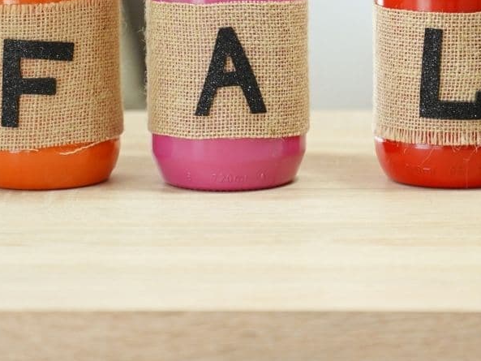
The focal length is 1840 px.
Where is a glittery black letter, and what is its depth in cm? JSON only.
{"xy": [432, 88], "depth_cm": 99.6}
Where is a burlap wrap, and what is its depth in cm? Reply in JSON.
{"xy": [71, 78], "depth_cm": 101.3}
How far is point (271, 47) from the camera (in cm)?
100.1
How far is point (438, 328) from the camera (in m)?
0.821
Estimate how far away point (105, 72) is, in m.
1.027
